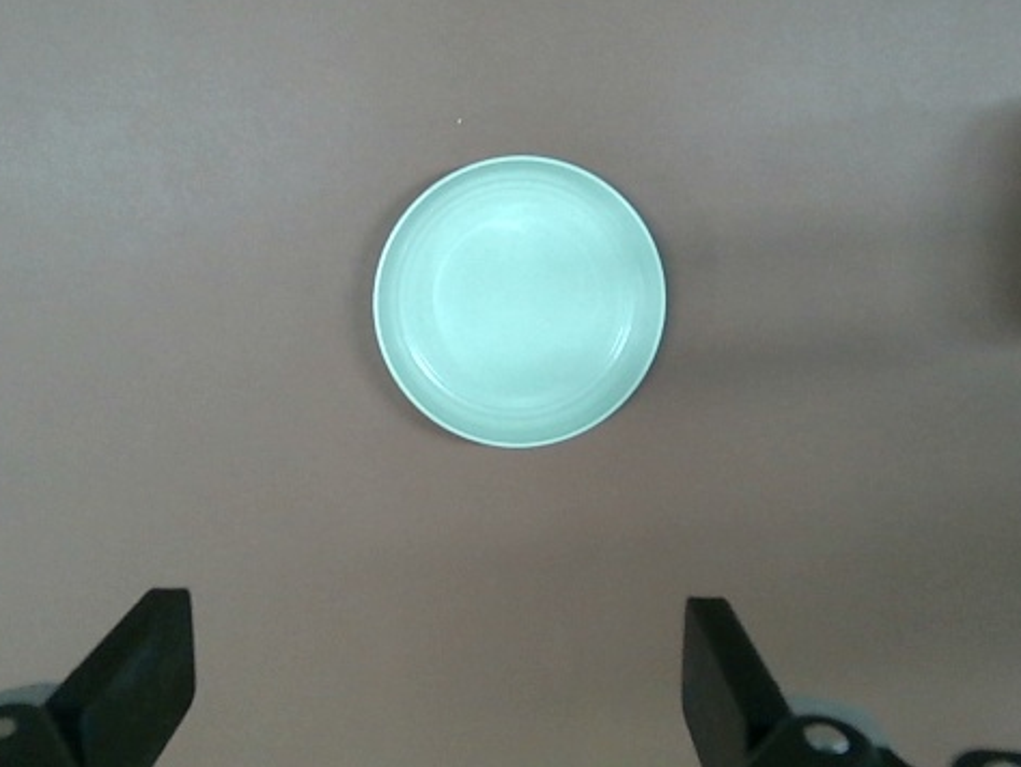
The pale mint-green button at 520,287 has a width of 7.1 inches.
Relative to the camera, the pale mint-green button at 520,287 sits at a depth of 21.2 inches.
